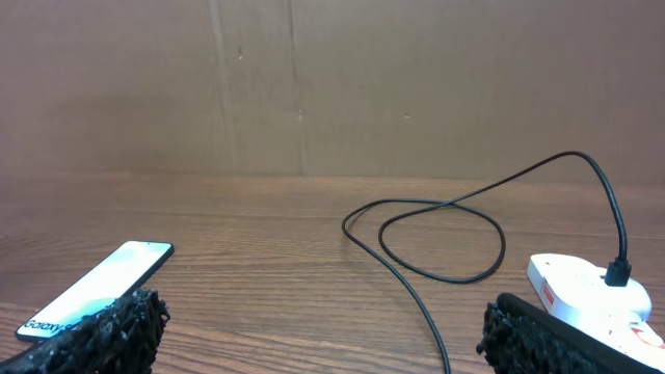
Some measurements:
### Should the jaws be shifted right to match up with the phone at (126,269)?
Nope.

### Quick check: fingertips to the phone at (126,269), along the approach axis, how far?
25.1 cm forward.

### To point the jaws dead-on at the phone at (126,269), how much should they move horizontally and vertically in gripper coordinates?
24.6 cm left and 18.8 cm down.

